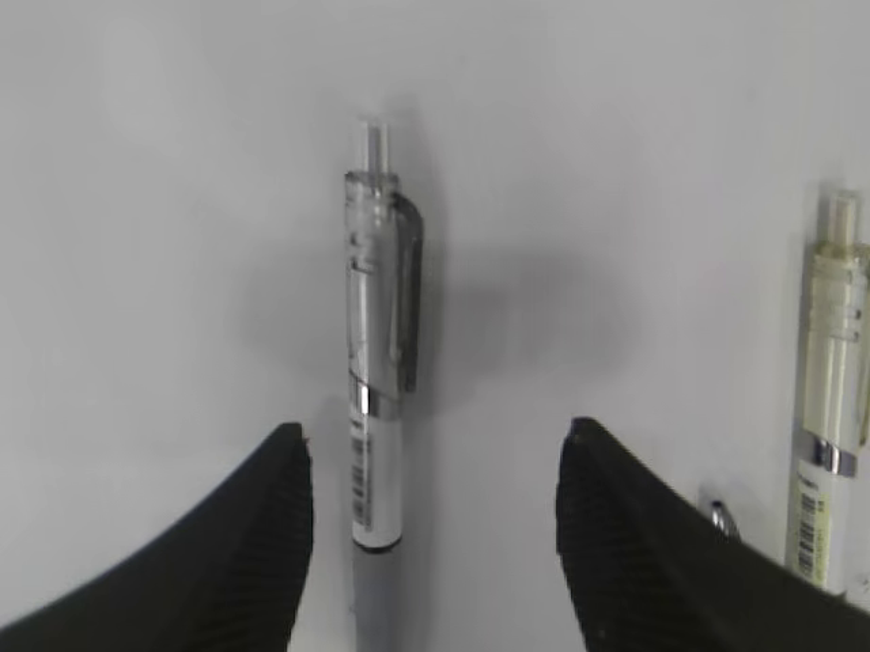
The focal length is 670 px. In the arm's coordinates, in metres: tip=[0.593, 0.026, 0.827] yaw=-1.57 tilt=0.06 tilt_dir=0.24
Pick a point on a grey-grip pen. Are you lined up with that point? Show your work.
Grey-grip pen: at (375, 394)
Spot straight below the gripper: (430, 360)
Gap right in the image ≈ -0.012 m
Gap up in the image ≈ -0.003 m
Image right, in the arm's axes = (cos(yaw), sin(yaw)) = (cos(-1.57), sin(-1.57)) = (0.001, -1.000)
Image up, in the arm's axes = (-sin(yaw), cos(yaw)) = (1.000, 0.001)
Move = gap right × image right + gap up × image up = -0.012 × (0.001, -1.000) + (-0.003) × (1.000, 0.001) = (-0.003, 0.012) m
Goal = tip + move = (0.593, 0.026) + (-0.003, 0.012) = (0.590, 0.038) m
Length of the move = √((-0.003)² + 0.012²) = 0.012 m
Lined up (within 0.02 m)? 0.012 < 0.02, so yes
